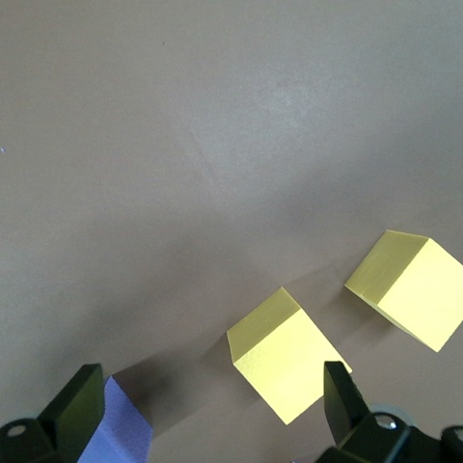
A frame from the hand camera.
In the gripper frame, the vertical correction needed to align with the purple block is 9.9 cm down.
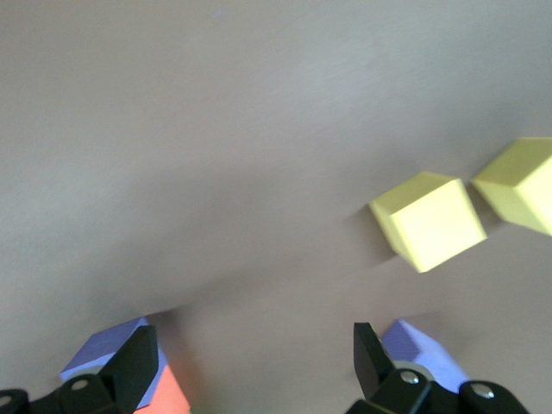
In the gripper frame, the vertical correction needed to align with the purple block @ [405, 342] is 9.3 cm down.
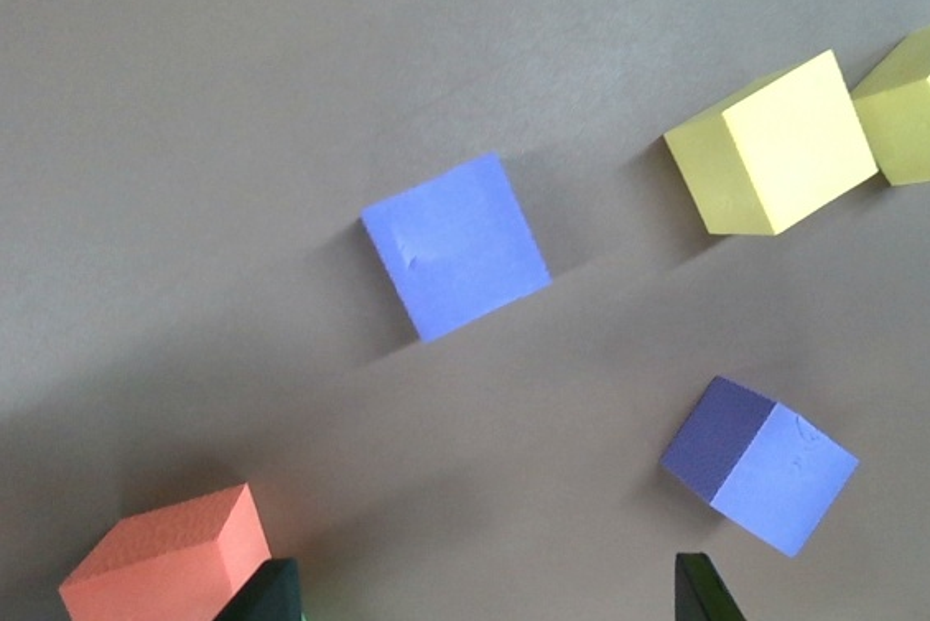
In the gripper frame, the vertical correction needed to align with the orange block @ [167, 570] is 4.6 cm down.
